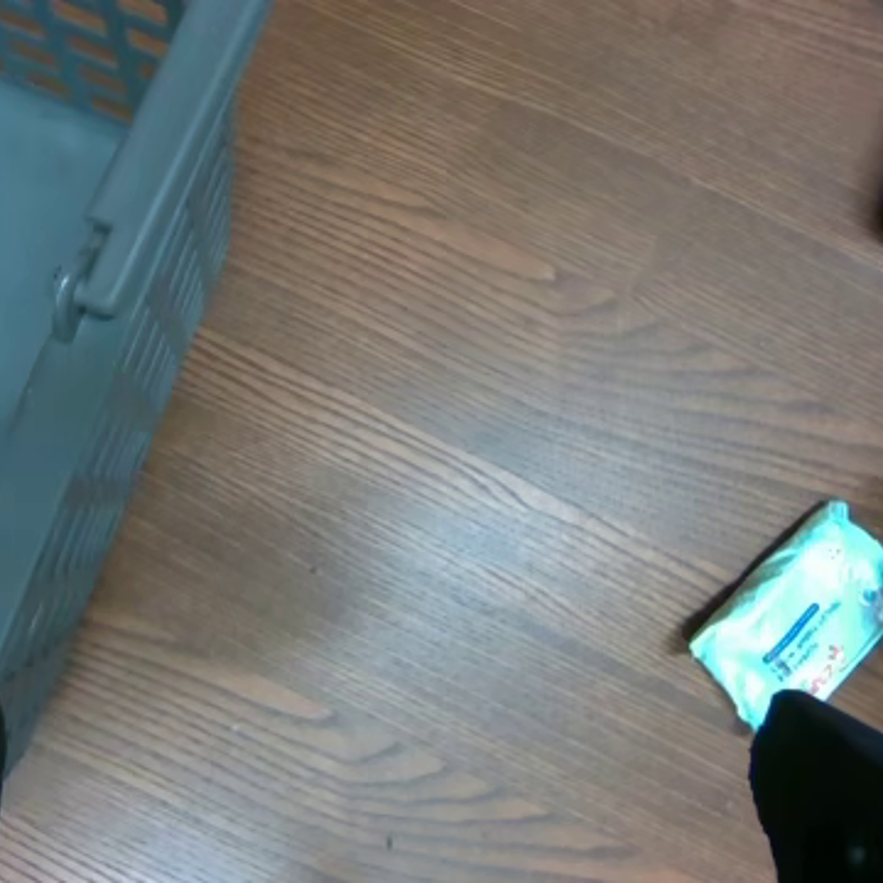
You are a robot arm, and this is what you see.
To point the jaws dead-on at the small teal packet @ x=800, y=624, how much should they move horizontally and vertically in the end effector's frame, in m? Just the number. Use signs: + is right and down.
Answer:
[0.235, 0.208]
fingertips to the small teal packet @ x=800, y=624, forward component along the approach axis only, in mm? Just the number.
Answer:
277
